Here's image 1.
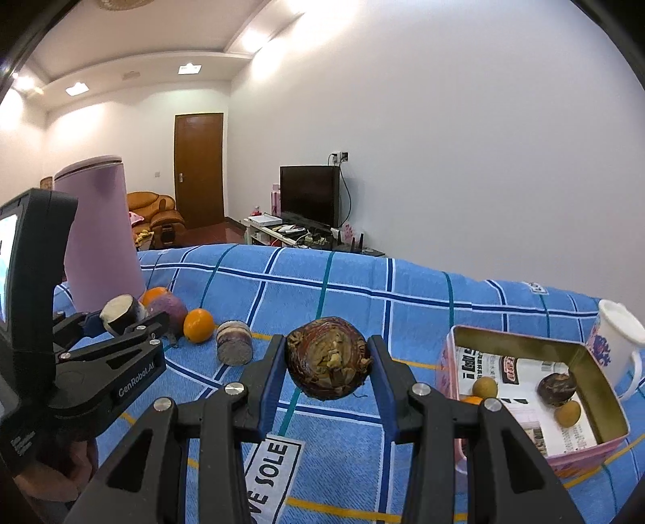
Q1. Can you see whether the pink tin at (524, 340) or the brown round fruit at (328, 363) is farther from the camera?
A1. The pink tin.

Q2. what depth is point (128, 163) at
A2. 2.745 metres.

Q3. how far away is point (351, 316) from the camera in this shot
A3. 0.280 metres.

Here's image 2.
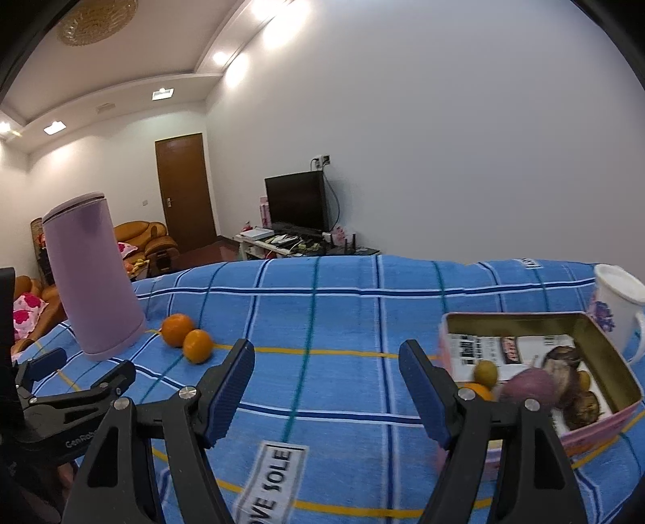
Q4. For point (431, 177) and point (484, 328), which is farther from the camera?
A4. Point (431, 177).

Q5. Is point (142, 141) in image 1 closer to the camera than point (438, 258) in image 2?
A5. No.

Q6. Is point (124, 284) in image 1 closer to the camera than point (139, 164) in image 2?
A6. Yes.

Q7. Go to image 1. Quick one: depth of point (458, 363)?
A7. 0.219 metres.

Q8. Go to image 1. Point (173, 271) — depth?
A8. 0.342 metres.

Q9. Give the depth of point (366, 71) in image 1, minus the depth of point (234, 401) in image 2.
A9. 1.183 metres.

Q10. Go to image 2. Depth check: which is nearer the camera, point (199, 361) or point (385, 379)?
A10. Point (385, 379).

